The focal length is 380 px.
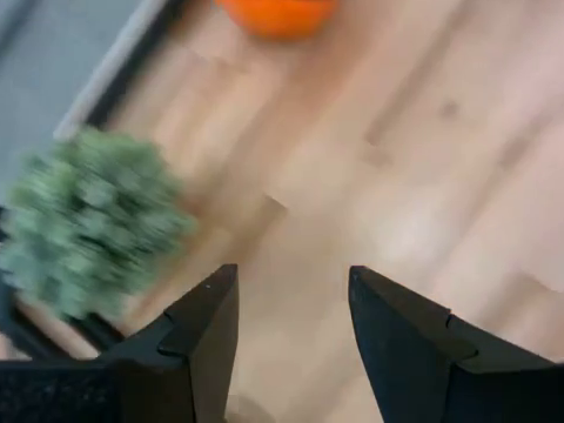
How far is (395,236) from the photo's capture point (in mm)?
359

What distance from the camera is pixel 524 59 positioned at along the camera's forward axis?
1.167 feet

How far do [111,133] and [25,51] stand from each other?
1.34m

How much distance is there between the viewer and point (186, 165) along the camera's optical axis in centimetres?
38.4

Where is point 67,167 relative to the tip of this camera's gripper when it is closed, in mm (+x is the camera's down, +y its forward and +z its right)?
(-51, 151, -156)

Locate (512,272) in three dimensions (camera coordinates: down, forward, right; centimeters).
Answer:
(5.4, 34.6, 20.4)

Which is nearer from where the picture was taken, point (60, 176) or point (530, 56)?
point (60, 176)

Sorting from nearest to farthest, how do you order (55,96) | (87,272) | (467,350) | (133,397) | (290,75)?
(133,397)
(467,350)
(87,272)
(290,75)
(55,96)

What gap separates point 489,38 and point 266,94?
8.35 inches

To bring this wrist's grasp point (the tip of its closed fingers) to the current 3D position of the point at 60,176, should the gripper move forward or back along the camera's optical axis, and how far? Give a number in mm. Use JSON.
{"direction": "forward", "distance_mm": 147}

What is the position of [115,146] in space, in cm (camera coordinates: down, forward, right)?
(-5.1, 29.2, -13.1)

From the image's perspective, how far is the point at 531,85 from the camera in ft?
1.16

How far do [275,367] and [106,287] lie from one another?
0.592 ft

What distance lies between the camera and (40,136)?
1334 mm

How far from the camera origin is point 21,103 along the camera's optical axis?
1.35 meters

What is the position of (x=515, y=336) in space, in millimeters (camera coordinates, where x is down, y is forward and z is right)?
(110, 343, 204)

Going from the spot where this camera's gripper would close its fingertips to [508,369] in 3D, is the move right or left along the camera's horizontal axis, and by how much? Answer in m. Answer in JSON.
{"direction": "right", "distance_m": 0.025}

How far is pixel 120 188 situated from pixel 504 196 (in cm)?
32.6

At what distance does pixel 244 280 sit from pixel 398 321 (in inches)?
11.98

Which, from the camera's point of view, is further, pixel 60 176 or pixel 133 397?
pixel 60 176

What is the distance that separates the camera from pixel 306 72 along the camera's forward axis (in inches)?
14.82

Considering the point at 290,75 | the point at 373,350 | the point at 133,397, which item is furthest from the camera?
the point at 290,75

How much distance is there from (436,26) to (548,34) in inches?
3.78

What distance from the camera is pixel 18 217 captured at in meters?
0.26

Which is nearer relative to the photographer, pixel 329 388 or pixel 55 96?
pixel 329 388

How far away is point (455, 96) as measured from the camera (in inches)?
14.18

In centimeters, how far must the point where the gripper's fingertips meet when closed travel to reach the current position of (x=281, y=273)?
26.1
